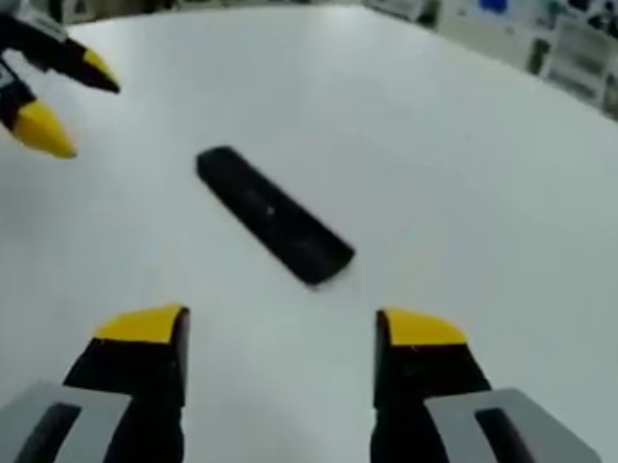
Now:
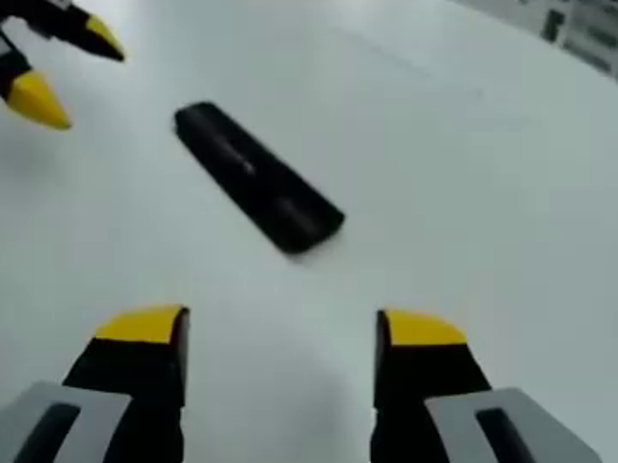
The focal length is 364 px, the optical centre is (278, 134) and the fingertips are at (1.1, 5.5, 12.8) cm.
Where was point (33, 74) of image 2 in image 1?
[37, 104]
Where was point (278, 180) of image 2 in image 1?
[295, 220]
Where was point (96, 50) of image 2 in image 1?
[93, 82]
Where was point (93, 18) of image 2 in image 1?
[89, 51]
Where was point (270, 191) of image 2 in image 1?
[289, 231]
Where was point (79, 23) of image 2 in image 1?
[76, 55]
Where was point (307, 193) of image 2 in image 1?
[320, 231]
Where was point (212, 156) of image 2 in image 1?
[235, 198]
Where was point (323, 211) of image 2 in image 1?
[335, 247]
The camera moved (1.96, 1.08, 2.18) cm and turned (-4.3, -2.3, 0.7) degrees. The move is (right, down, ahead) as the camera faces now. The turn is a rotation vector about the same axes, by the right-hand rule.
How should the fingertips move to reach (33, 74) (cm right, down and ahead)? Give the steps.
In image 1: (37, 104)
Lens distortion: too large to triangulate
Estimated depth ~ 20.2 cm
Right of the camera ~ -16.5 cm
Down from the camera ~ -4.1 cm
From the fingertips = (right, down, depth) - fingertips = (-16.5, -4.1, 20.2) - (1.1, 5.5, 12.8) = (-17.6, -9.6, 7.4) cm
Between the fingers? no
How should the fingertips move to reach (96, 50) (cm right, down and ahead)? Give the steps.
In image 1: (93, 82)
Lens distortion: too large to triangulate
Estimated depth ~ 27.4 cm
Right of the camera ~ -15.3 cm
Down from the camera ~ -7.1 cm
From the fingertips = (right, down, depth) - fingertips = (-15.3, -7.1, 27.4) - (1.1, 5.5, 12.8) = (-16.4, -12.6, 14.6) cm
Between the fingers? no
